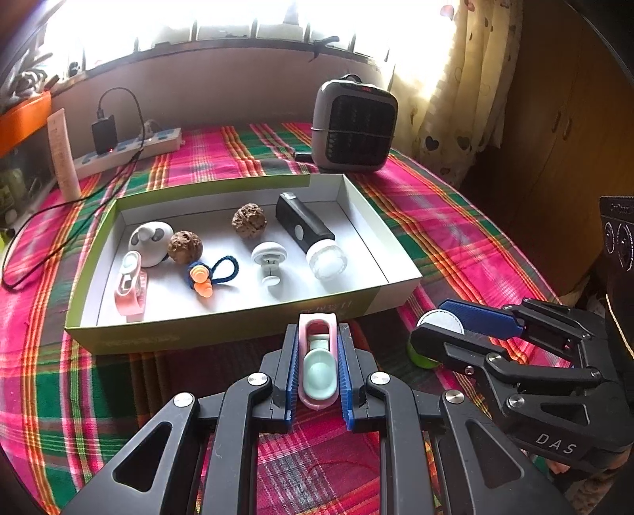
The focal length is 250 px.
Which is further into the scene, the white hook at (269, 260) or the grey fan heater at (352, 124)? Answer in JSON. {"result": "grey fan heater"}
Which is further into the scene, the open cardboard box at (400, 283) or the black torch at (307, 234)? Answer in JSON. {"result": "black torch"}
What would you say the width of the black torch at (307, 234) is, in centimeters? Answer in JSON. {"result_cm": 2.9}
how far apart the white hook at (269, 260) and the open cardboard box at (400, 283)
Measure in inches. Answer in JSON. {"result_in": 3.6}
